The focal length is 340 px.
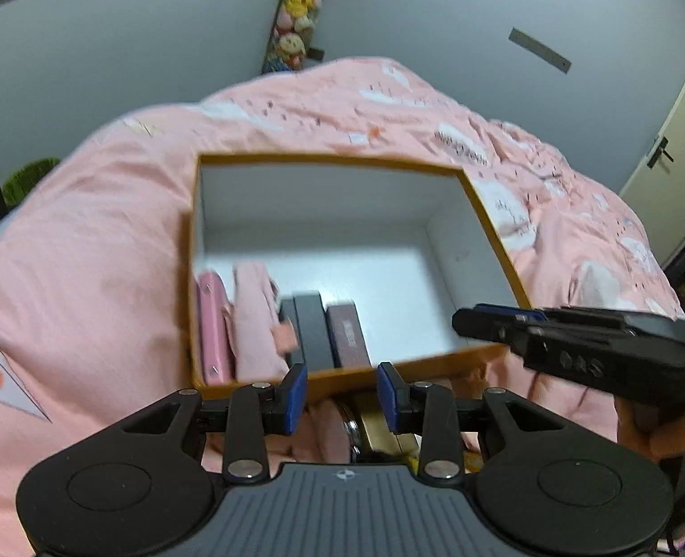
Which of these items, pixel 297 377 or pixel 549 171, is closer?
pixel 297 377

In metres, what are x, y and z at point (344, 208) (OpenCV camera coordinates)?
(0.002, -0.084, 0.395)

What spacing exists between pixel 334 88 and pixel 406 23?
1454 mm

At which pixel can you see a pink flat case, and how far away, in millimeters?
[212, 324], 234 millimeters

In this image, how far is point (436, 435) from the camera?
0.071 meters

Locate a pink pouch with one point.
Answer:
(255, 320)

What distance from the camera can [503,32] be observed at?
4.763 feet

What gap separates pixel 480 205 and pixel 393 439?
0.262 m

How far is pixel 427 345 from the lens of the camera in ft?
1.190

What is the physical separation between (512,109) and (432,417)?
228.1 cm

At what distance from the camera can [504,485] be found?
48 millimetres

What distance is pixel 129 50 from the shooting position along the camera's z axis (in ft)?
3.094

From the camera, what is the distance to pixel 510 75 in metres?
1.612

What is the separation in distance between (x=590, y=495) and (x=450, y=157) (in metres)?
0.805

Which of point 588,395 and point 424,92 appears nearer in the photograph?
point 588,395

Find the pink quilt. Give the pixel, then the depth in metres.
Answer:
(87, 243), 0.206 metres

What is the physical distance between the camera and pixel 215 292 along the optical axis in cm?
24.8

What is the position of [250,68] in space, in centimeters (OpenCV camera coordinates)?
(-61.5, -141.1, 186.1)

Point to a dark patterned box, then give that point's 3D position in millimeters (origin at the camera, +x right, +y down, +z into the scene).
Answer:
(349,338), at (6, 46, 254)

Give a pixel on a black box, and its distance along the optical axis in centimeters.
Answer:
(313, 333), 25.0 centimeters

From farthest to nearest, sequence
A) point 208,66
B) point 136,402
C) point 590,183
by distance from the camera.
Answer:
point 208,66 → point 590,183 → point 136,402

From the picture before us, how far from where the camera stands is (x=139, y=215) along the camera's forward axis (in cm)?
26.2
